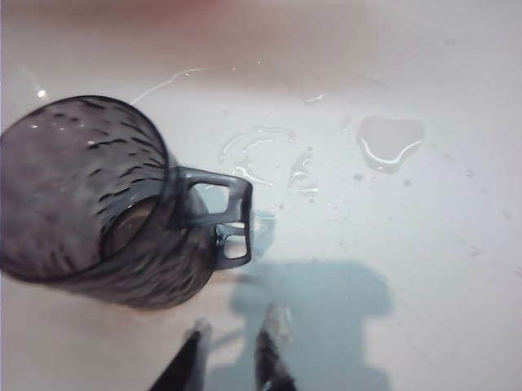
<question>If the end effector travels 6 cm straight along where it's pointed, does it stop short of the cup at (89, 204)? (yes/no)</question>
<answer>yes</answer>
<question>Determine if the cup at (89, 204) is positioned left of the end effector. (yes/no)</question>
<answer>yes</answer>
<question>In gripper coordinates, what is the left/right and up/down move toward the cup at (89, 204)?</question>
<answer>left by 8.4 cm, then down by 2.3 cm</answer>
